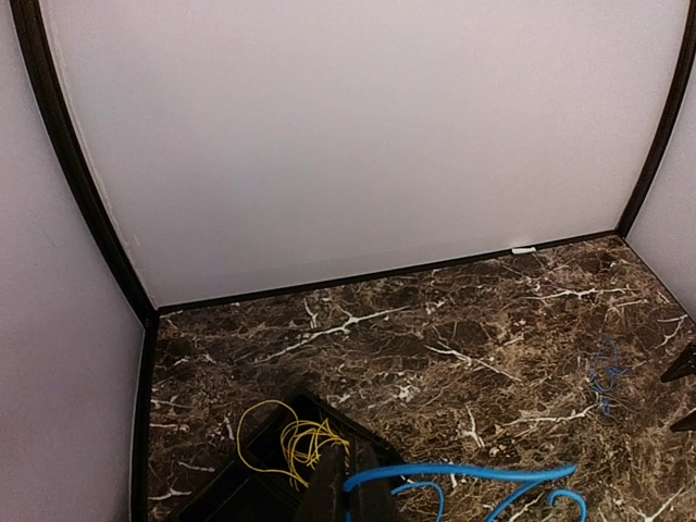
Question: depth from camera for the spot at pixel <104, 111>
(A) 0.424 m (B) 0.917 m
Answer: A

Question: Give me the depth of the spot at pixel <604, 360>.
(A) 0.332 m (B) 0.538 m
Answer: B

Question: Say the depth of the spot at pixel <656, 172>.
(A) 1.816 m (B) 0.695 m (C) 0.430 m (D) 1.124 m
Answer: B

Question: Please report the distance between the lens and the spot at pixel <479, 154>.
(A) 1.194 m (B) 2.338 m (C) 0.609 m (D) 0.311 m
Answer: C

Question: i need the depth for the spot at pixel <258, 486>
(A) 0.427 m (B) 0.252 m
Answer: A

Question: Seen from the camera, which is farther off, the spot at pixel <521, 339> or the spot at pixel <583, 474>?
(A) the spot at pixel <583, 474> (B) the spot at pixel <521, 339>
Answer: B

